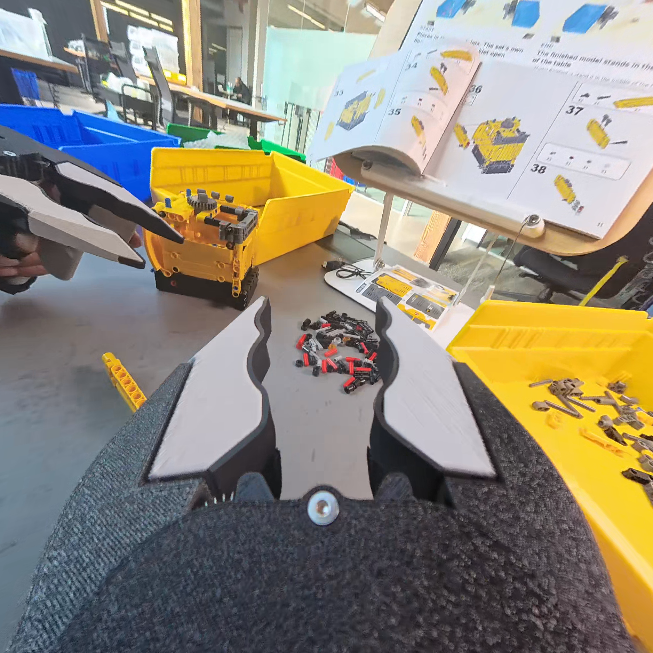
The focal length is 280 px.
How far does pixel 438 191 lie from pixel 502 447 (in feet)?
1.006

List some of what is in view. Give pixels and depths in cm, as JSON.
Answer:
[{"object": "yellow holed beam", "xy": [125, 381], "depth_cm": 20.0}]

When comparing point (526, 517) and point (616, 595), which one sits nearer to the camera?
point (526, 517)

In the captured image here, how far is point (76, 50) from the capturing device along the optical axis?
3685 millimetres

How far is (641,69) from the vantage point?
0.250m

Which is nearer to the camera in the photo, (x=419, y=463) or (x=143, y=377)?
(x=419, y=463)

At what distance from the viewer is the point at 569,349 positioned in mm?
321

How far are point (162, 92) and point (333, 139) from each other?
362.2 centimetres

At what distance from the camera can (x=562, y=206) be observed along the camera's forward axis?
27.0 centimetres

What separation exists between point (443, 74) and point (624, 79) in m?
0.158

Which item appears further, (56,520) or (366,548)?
(56,520)

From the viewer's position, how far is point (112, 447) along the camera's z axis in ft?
0.215

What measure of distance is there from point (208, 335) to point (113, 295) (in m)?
0.117

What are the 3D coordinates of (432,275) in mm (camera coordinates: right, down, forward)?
(211, -103, 559)

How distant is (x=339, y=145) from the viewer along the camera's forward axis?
0.322 meters

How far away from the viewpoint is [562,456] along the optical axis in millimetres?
254

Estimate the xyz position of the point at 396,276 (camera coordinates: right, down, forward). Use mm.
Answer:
(119, -86, 478)

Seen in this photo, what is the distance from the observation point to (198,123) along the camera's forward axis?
3229mm
